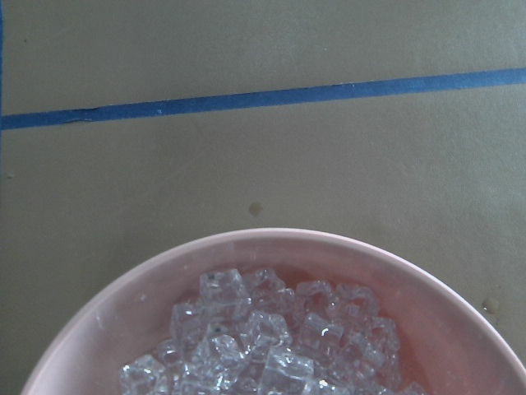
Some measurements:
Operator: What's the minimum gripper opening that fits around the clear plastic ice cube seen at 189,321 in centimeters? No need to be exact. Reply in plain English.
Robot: The real width of the clear plastic ice cube seen at 189,321 is roughly 2 centimetres.
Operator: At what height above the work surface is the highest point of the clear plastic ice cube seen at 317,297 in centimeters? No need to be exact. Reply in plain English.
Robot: Measured up from the work surface, the highest point of the clear plastic ice cube seen at 317,297 is at 4 centimetres.
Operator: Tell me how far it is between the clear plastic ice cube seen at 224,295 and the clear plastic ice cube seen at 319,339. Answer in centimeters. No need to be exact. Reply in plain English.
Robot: The distance separating the clear plastic ice cube seen at 224,295 and the clear plastic ice cube seen at 319,339 is roughly 5 centimetres.
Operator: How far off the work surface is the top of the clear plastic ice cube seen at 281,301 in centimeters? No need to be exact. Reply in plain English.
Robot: Measured up from the work surface, the highest point of the clear plastic ice cube seen at 281,301 is at 4 centimetres.
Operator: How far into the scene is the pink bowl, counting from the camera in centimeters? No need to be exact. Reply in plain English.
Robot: Measured from the camera, the pink bowl is 17 centimetres away.
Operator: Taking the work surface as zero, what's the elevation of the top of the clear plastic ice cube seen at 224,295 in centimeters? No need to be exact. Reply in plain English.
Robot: The top of the clear plastic ice cube seen at 224,295 is 5 centimetres above the work surface.
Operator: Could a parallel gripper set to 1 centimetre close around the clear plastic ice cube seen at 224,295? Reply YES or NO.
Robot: NO
